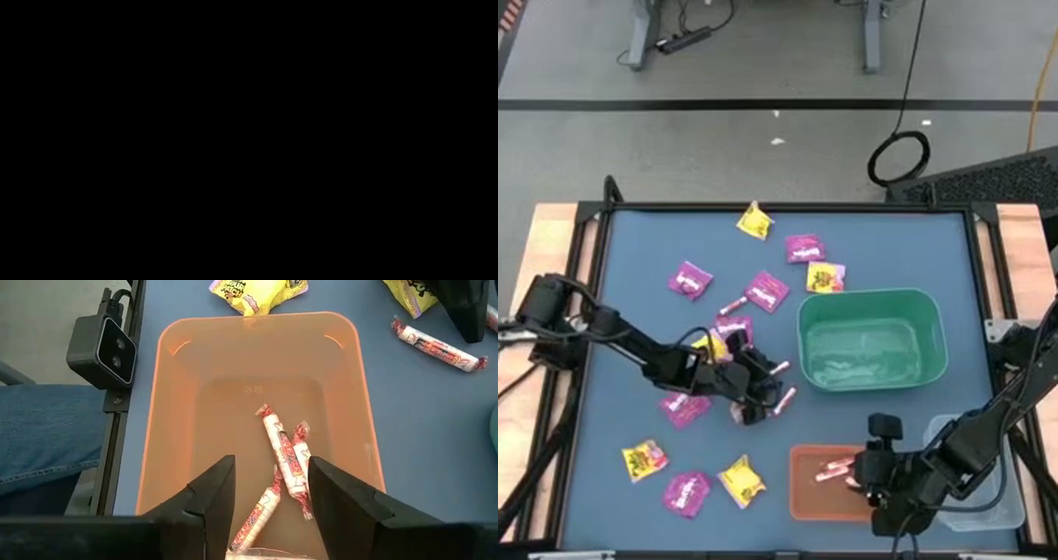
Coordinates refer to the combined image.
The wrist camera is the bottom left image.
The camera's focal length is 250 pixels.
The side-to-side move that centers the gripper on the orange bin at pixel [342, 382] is 0.053 m to the right.
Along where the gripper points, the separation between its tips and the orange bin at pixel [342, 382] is 0.079 m.
